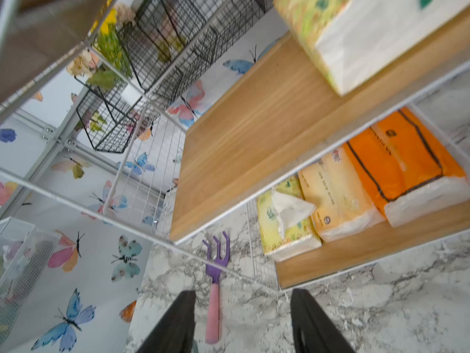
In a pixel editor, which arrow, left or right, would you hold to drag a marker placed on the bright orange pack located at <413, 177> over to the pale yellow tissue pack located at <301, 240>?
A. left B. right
A.

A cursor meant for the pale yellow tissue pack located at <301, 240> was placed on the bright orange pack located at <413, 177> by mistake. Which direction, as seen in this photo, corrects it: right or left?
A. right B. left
B.

